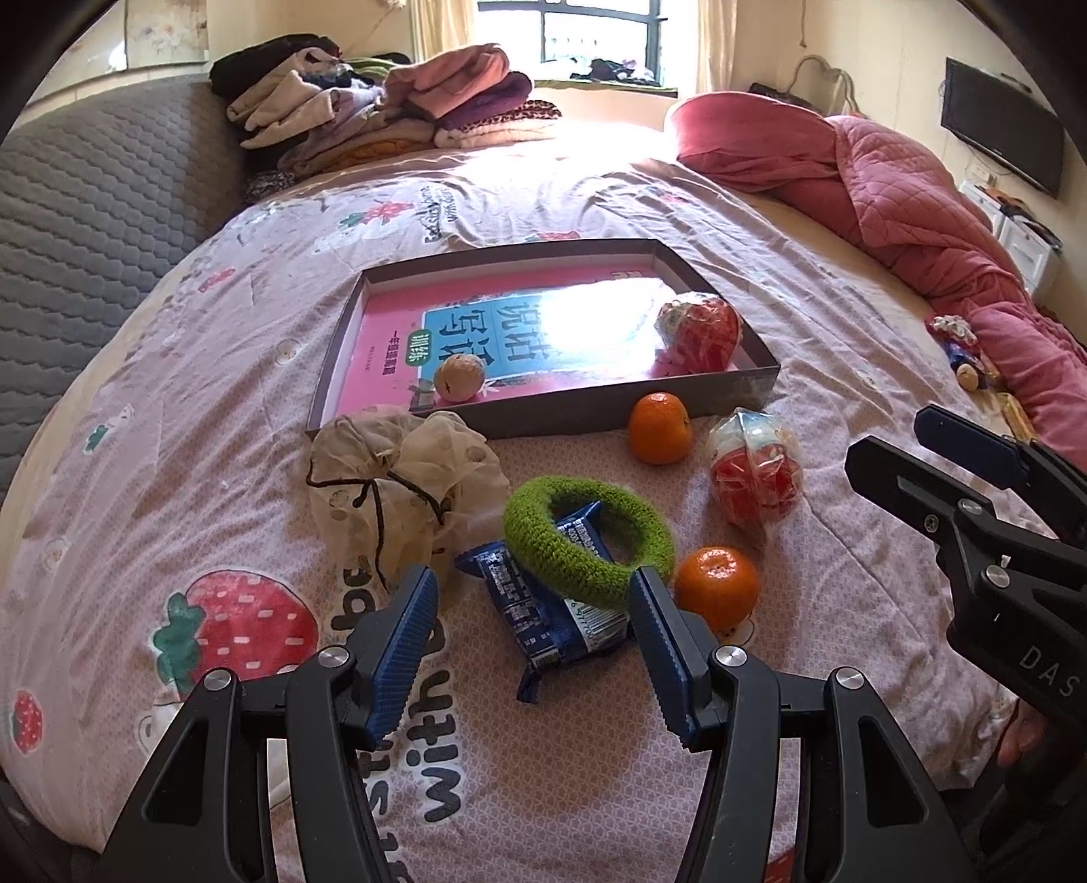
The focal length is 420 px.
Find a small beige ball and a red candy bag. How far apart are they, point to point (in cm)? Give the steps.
Small beige ball: pixel (460, 379), depth ≈ 24.5 cm
Red candy bag: pixel (700, 331), depth ≈ 24.1 cm
Gap across the image ≈ 15.2 cm
Depth gap = 24.5 - 24.1 = 0.4 cm
Straight-line distance = √(gap across the image² + depth gap²) = √(15.2² + 0.4²) = 15.2 cm
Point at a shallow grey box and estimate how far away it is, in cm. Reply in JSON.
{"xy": [748, 384], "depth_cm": 24.2}
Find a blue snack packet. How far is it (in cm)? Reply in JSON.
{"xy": [544, 612], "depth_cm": 15.5}
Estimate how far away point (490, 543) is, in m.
0.18
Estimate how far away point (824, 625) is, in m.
0.16
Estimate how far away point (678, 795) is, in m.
0.12
